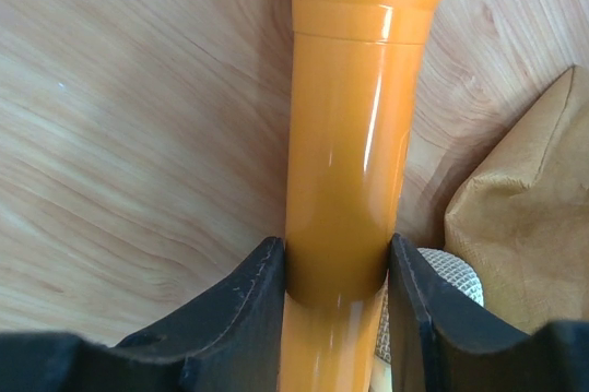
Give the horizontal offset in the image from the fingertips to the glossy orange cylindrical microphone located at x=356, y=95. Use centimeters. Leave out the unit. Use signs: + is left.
-1.1
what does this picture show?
a dark gripper is positioned around a glossy orange cylindrical object over a wood-grain surface.
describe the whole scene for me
a shiny orange cylinder runs down the middle of the view, with two dark gripper fingers on either side of it near the bottom. to the right there's a wrinkled tan piece of material and a partly hidden pale grey rounded thing with a mesh-like texture. everything is on a light wood-grain surface.
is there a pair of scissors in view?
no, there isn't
